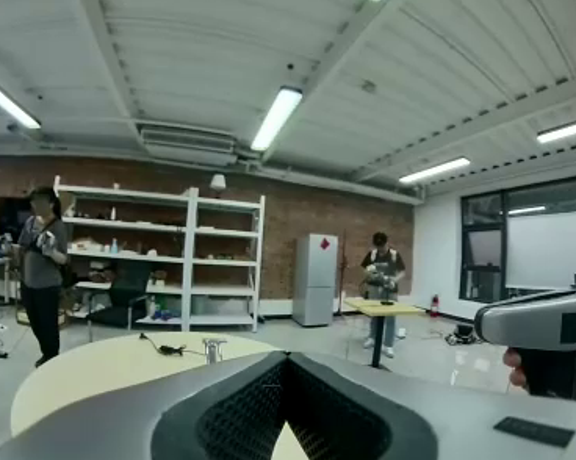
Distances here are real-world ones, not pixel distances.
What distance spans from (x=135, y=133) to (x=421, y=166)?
4648mm

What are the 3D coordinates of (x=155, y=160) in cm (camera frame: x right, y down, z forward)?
(-207.1, -110.6, 334.9)

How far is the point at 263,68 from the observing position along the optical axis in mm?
1946

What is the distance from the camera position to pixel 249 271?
3.830m

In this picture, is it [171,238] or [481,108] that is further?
[171,238]

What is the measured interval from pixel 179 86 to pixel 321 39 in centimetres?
153.9

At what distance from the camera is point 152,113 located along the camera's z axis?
2.644 m

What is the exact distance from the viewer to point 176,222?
323.7 centimetres

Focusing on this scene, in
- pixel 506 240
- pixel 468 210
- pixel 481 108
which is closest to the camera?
pixel 481 108

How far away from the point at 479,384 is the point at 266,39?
146.74 inches

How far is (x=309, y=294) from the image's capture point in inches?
142.54

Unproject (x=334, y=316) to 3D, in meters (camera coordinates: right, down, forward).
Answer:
(0.888, 1.666, 4.307)

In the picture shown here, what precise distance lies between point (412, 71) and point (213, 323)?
12.197 ft

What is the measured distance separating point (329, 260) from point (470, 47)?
3.225 m

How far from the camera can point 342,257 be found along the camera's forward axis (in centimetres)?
457.3

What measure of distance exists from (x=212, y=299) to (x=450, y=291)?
4.793 meters

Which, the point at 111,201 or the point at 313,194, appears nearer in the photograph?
the point at 111,201

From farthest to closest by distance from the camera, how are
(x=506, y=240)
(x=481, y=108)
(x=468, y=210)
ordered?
(x=468, y=210) > (x=506, y=240) > (x=481, y=108)

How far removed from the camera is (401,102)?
2277mm

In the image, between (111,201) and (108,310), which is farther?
(111,201)

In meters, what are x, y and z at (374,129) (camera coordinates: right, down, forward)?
(1.158, -1.355, 2.925)

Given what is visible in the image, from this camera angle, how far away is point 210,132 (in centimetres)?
298.3

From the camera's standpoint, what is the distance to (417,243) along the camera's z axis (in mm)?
5334
